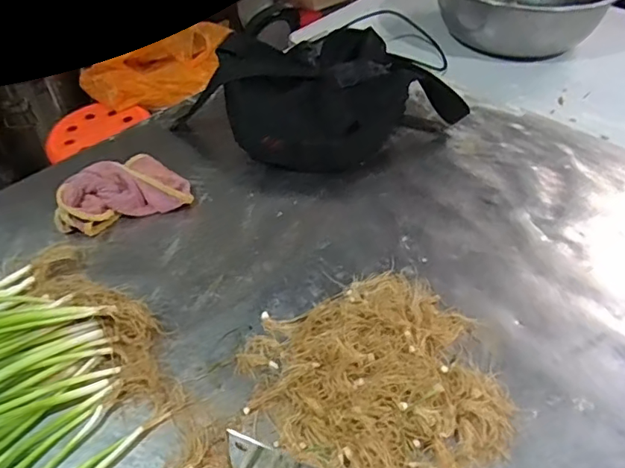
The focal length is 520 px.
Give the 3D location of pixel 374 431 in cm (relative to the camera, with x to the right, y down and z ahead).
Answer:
(5.1, 16.1, 42.4)

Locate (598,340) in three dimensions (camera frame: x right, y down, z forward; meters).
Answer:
(0.277, 0.103, 0.504)

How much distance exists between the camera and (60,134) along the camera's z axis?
3.737 ft

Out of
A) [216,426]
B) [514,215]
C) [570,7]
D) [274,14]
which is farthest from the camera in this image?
[274,14]

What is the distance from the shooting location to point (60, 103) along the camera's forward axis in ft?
4.090

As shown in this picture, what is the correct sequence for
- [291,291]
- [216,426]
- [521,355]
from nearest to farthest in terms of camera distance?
[216,426] → [521,355] → [291,291]

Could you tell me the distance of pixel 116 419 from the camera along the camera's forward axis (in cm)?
45.0

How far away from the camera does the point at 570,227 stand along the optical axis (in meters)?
0.602

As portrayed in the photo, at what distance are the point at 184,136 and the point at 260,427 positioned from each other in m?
0.425

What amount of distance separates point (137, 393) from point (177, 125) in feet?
1.260

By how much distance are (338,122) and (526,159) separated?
0.826 feet

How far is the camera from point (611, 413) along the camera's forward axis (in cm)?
45.2

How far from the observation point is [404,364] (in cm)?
45.8

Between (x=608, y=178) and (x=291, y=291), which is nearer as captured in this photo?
(x=291, y=291)

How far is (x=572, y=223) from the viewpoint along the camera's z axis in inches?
23.90

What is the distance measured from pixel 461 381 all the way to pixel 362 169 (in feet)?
0.988

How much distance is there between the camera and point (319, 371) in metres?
0.459

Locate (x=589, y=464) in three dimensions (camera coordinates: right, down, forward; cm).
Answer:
(22.7, 18.9, 42.5)

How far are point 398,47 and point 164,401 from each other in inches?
28.40

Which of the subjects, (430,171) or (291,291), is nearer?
(291,291)

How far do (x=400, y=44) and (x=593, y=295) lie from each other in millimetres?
572

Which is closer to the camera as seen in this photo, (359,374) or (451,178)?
(359,374)

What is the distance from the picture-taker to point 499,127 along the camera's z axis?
71.9cm
